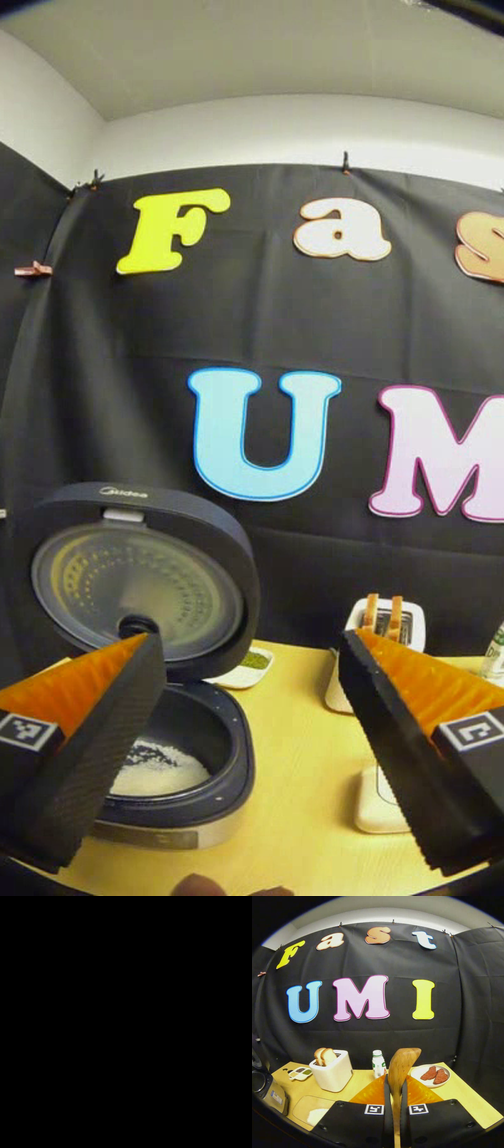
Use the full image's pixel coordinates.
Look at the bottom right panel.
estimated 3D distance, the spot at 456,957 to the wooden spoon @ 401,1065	120.3 cm.
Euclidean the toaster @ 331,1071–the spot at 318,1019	44.6 cm.
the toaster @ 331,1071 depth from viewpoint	39.7 cm.
